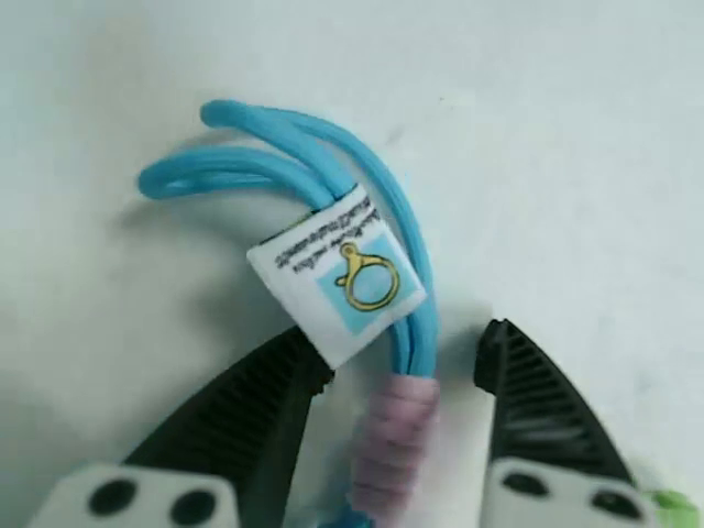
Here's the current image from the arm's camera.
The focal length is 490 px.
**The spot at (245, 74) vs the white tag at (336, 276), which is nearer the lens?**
Looks like the white tag at (336, 276).

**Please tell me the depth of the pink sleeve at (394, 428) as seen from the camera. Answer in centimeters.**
12.8 centimeters.

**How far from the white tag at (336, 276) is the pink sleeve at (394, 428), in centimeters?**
4.3 centimeters or so.

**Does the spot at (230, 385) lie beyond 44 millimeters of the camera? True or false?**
true

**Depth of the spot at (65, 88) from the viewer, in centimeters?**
Around 15.3 centimeters.

